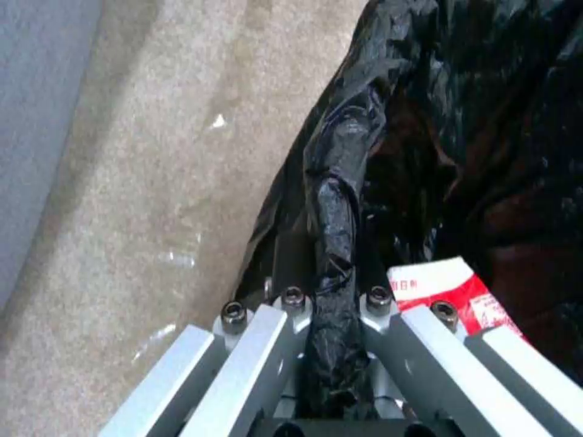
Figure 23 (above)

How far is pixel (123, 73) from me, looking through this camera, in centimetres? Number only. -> 42.4
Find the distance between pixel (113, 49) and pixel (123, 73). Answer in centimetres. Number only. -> 3.6
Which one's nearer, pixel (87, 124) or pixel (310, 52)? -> pixel (87, 124)
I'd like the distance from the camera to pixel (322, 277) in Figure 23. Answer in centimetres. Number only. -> 9.5
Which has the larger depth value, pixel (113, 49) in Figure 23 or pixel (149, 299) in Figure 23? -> pixel (113, 49) in Figure 23
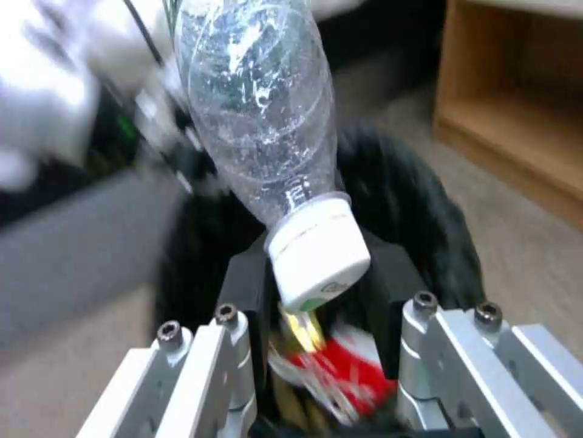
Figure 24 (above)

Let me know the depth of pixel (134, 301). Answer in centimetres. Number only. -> 65.6
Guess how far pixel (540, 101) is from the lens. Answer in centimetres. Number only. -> 74.4
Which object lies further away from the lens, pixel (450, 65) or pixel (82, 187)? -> pixel (450, 65)
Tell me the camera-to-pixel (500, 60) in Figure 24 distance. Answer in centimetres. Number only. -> 75.2
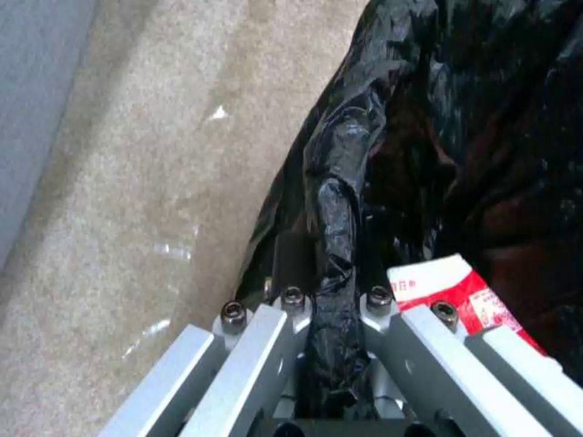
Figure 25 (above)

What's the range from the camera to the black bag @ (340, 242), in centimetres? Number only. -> 9.8
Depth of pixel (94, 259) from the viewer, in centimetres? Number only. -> 32.8
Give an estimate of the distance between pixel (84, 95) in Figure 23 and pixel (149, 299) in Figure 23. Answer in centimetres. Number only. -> 23.2
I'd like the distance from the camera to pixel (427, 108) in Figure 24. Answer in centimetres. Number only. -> 94.2
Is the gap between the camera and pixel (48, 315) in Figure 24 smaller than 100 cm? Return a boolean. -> true
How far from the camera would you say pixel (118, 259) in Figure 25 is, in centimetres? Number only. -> 33.5
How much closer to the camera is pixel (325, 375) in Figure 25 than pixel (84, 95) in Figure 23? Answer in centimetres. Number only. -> 31.6
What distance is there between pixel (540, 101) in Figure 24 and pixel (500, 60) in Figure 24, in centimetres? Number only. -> 12.2
